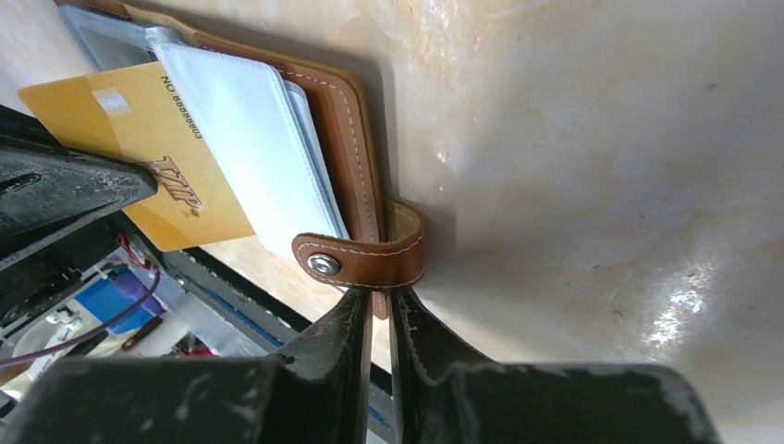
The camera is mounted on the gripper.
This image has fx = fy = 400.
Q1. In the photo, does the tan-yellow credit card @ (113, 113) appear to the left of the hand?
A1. yes

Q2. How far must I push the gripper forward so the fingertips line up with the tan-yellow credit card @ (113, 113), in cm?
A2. 3.8

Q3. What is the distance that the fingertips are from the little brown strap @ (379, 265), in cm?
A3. 4.1

